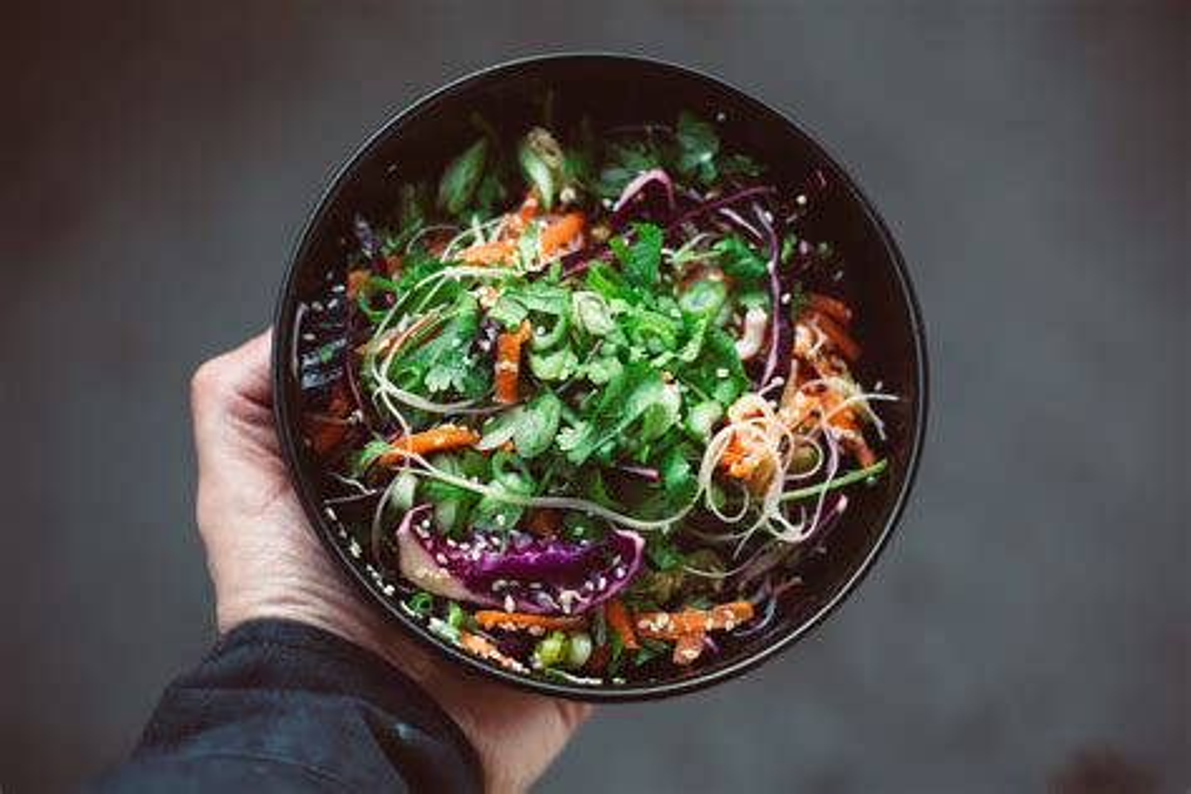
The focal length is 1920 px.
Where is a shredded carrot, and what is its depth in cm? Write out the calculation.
Position in the image: (694, 621)
Edges: (636, 629), (752, 611)
Size in the image = √((752 − 636)² + (629 − 611)²) = 117 px
True size ≈ 3.0 cm
Depth = focal length × true size / size in the image = 1920 × 3.0 / 117 = 49.2 cm
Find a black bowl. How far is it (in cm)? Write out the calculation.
Position in the image: (631, 106)
Edges: (365, 146), (913, 478)
Size in the image = √((913 − 365)² + (478 − 146)²) = 641 px
True size ≈ 16.8 cm
Depth = focal length × true size / size in the image = 1920 × 16.8 / 641 = 50.3 cm
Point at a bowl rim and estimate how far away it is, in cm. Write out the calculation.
Position in the image: (410, 624)
Edges: (280, 297), (898, 518)
Size in the image = √((898 − 280)² + (518 − 297)²) = 656 px
True size ≈ 16.2 cm
Depth = focal length × true size / size in the image = 1920 × 16.2 / 656 = 47.4 cm
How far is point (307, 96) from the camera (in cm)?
66.4
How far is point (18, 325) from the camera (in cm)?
66.0
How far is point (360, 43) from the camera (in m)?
0.668
